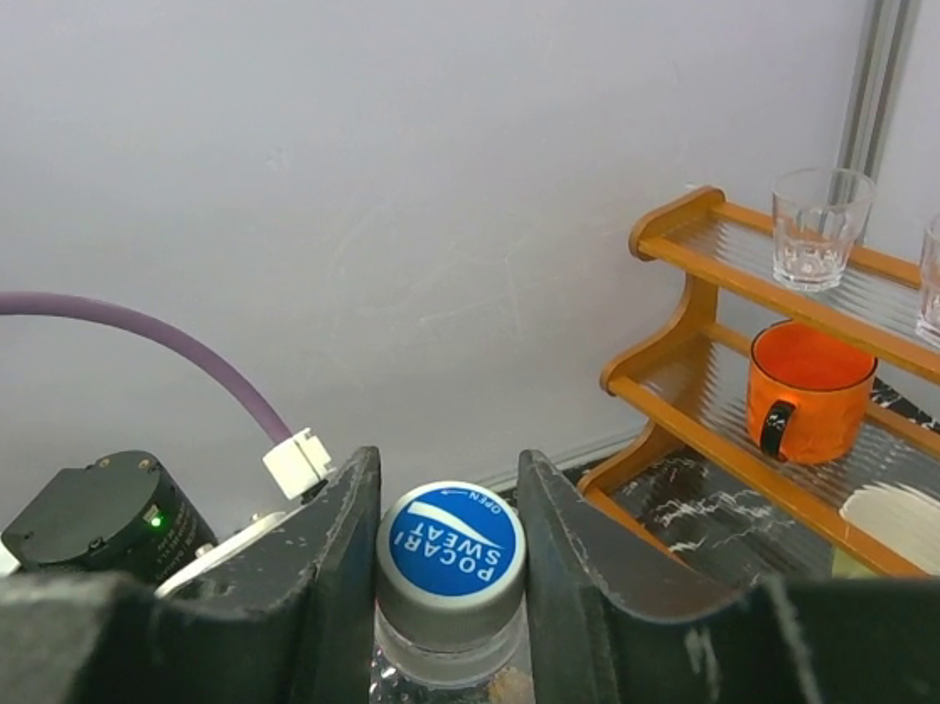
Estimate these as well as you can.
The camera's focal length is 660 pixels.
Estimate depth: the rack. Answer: 698 millimetres
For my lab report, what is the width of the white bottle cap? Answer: 26 millimetres
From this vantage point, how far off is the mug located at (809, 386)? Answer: 510 millimetres
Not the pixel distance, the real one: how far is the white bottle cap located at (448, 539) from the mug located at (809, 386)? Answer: 476 millimetres
